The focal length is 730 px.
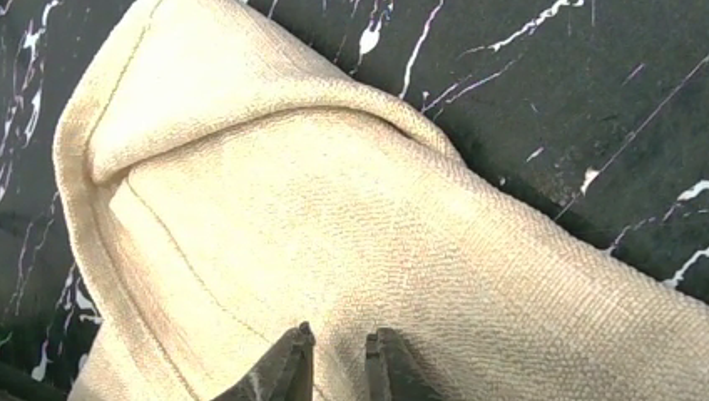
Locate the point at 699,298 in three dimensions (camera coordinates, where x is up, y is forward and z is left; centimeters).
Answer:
(-1.5, 11.0, -5.3)

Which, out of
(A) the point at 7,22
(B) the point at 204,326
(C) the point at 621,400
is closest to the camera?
(C) the point at 621,400

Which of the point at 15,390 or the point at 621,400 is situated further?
the point at 15,390

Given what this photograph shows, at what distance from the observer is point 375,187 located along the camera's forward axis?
145mm

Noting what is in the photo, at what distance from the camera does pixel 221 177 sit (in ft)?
0.59

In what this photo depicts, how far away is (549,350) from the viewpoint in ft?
0.38

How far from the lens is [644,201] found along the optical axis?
119 millimetres

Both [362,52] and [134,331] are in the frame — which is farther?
[134,331]

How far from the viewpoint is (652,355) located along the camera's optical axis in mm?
105

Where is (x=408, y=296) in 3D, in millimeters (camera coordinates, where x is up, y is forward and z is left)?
(-19, 138, -10)

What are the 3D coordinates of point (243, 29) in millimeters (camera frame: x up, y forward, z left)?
(42, 186, 28)

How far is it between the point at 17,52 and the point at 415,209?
0.29 metres

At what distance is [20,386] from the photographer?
22.8 cm

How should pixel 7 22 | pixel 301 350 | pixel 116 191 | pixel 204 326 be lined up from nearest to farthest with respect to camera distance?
pixel 301 350
pixel 204 326
pixel 116 191
pixel 7 22

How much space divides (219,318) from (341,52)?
72 mm

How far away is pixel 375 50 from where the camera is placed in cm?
17.1

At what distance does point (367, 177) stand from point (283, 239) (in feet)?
0.10

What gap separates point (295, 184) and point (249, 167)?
1.6 cm

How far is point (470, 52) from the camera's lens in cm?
15.0

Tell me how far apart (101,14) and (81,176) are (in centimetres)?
9.9

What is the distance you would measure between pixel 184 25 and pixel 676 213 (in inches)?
5.39

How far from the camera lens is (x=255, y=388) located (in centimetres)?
10.6

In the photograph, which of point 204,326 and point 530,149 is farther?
point 204,326
